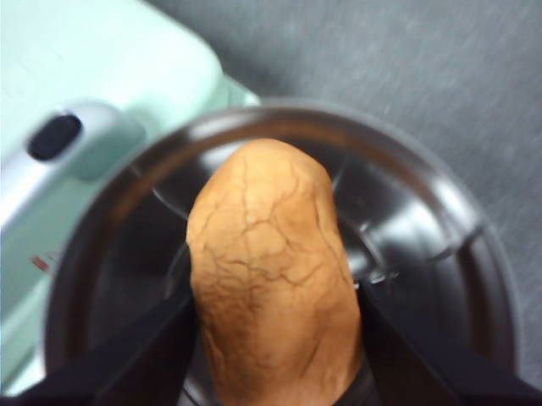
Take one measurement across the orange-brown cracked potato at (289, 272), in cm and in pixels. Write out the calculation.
Actual size: about 4.6 cm
Opposite edges: (193, 292), (347, 261)
Size in the image = sqrt((347 - 193)^2 + (292 - 261)^2) = 157 px
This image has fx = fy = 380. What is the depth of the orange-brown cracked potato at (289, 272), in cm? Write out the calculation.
Depth = focal length * actual size / size in the image = 380 * 4.6 / 157 = 11.1 cm
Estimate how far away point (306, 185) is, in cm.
11.5
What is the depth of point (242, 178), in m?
0.115
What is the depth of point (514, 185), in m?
0.283
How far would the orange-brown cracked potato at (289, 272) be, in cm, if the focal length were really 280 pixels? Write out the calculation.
Depth = focal length * actual size / size in the image = 280 * 4.6 / 157 = 8.2 cm
